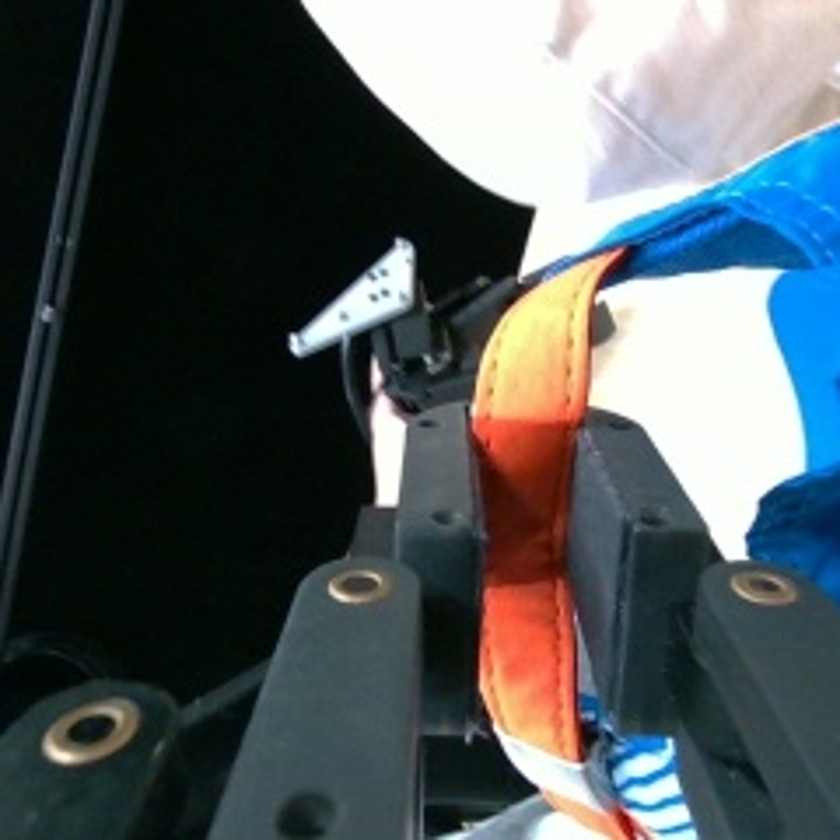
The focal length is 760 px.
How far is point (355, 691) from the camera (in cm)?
5.9
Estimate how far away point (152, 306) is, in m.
1.120
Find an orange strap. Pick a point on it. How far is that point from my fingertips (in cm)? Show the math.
Where the fingertips would meet: pixel (514, 464), depth ≈ 11.2 cm
Orange strap: pixel (530, 407), depth ≈ 11.0 cm
Ahead = object depth - fingertip depth = 11.0 - 11.2 = -0.2 cm
Right of the fingertips ≈ 0.2 cm
Down from the fingertips ≈ -0.8 cm
Total distance = √(ahead² + right² + down²) = √((-0.2)² + 0.2² + (-0.8)²) = 0.8 cm
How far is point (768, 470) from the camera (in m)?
0.344
